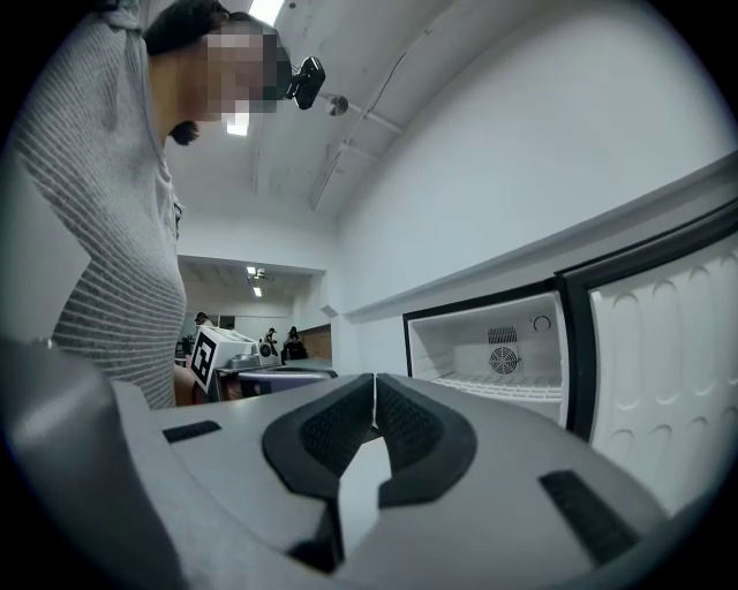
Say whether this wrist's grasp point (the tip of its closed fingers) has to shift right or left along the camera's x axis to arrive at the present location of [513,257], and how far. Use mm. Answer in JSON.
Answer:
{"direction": "right", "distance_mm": 743}

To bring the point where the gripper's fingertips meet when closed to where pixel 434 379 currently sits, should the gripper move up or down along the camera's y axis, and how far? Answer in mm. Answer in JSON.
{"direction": "down", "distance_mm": 226}

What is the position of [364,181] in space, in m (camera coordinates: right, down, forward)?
(-0.113, -1.422, 2.053)

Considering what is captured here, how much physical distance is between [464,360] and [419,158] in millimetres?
1548

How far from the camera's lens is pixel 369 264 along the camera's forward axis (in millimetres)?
1819

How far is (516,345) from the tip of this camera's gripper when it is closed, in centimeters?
51.5

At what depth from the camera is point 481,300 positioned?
327 millimetres

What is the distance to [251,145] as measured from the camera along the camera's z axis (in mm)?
1511

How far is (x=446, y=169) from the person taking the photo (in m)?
1.03

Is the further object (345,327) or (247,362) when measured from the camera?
(345,327)

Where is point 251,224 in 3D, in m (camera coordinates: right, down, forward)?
(-1.660, -0.913, 2.021)

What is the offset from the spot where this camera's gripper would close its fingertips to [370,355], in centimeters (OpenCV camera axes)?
(-2.6, 67.6, 179.4)

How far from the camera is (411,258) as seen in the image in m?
1.31

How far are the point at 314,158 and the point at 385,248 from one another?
63.00 inches

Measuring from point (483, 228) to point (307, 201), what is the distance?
2.67m

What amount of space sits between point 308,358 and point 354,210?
2.94 metres

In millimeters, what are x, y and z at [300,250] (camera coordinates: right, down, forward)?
(-1024, -564, 2308)

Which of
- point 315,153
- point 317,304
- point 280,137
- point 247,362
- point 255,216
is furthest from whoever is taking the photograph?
point 317,304

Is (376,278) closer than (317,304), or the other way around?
(376,278)

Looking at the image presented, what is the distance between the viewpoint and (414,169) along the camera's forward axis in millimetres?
1303

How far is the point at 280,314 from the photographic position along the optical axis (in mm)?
5056

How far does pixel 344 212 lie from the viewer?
254.2 centimetres

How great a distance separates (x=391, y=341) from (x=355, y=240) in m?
1.29

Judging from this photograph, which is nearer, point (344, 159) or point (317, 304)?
point (344, 159)

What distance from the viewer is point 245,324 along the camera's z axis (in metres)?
4.43

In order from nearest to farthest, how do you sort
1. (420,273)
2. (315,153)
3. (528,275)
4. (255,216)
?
(528,275), (420,273), (315,153), (255,216)

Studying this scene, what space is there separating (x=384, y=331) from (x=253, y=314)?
4.71 meters
